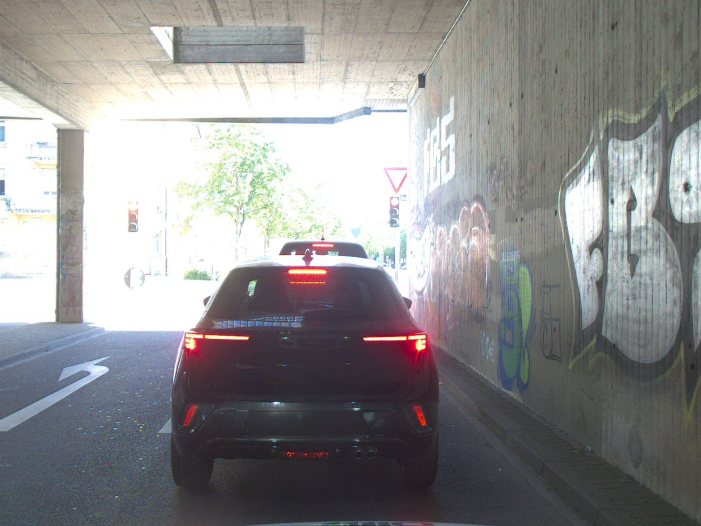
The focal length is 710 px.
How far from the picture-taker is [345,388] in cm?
421

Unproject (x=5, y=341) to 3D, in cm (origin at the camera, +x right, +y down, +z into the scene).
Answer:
(-582, 126, 1183)

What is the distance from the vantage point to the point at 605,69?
213 inches

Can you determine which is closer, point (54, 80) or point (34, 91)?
point (34, 91)

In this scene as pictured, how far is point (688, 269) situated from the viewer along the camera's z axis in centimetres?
422

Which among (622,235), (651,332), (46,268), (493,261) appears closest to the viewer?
(651,332)

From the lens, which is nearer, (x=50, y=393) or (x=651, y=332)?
(x=651, y=332)

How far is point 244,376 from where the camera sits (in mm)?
4270

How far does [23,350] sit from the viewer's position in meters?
10.8

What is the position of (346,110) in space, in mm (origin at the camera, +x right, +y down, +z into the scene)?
(-92, -3443, 16747)

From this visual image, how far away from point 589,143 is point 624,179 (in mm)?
752

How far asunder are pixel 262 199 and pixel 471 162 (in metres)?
51.3

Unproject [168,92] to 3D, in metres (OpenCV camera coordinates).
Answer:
(-3.76, -3.36, 14.55)

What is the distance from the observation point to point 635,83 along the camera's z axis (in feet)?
16.2

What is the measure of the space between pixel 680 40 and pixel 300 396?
3.08 metres

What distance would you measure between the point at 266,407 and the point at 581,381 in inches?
111

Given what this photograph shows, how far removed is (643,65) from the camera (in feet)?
15.7

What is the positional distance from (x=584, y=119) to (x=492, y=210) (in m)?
2.96

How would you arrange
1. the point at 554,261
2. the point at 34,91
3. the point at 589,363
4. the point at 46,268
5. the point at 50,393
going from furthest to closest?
the point at 46,268 > the point at 34,91 > the point at 50,393 > the point at 554,261 > the point at 589,363

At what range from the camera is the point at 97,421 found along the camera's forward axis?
668 centimetres

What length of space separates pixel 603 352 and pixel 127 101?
1249 cm

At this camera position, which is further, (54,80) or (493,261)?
(54,80)

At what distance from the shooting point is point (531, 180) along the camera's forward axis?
7194mm
